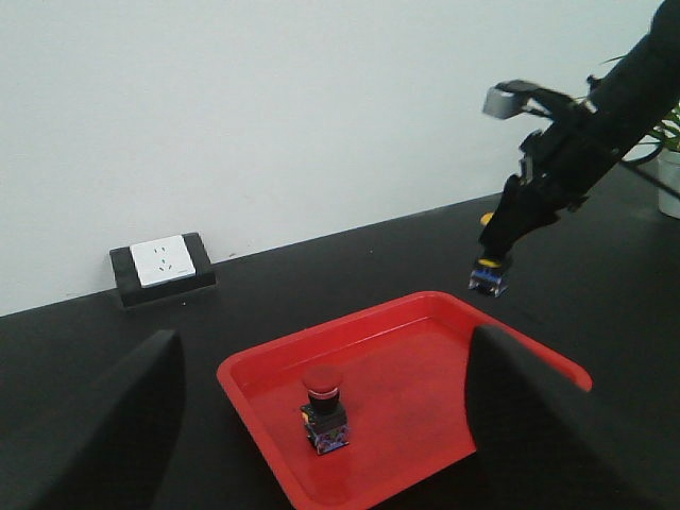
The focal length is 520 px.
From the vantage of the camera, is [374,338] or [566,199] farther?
[374,338]

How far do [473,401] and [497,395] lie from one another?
0.047ft

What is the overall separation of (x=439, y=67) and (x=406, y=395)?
29.02 inches

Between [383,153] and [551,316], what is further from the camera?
[383,153]

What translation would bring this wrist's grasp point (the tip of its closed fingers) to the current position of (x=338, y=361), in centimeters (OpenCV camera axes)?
(1.0, 12.8, 51.7)

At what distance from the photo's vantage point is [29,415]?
0.59m

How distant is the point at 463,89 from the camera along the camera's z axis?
1126 millimetres

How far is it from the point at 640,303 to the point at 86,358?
2.470 ft

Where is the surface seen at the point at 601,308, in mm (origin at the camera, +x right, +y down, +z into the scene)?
(373, 105, 727)

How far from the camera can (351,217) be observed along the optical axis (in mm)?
1085

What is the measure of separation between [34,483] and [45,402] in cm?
64.5

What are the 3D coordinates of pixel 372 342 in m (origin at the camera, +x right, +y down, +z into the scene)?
(0.055, 0.142, 0.674)

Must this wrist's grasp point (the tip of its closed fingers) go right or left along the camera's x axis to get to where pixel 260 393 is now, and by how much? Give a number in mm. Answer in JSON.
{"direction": "left", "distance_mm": 77}

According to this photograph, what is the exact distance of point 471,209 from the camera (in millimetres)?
1156

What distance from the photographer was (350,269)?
90.0 centimetres

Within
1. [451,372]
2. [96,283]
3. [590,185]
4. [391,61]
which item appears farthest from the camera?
[391,61]

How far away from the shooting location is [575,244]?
36.93 inches

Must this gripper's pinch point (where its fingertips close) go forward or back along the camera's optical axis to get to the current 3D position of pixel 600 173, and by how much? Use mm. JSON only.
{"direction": "forward", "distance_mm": 310}

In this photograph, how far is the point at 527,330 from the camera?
68.4 centimetres

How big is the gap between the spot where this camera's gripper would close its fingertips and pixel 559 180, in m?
0.38

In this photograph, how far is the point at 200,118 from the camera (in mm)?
882

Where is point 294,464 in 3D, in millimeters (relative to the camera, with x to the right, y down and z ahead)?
(-32, 214, 484)

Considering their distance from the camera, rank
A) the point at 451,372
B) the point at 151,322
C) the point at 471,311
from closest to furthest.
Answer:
the point at 451,372 → the point at 471,311 → the point at 151,322

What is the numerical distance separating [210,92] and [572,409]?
2.849 feet

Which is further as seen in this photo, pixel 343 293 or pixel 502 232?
pixel 343 293

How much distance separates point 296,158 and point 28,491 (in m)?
0.94

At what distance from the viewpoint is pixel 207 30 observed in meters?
0.85
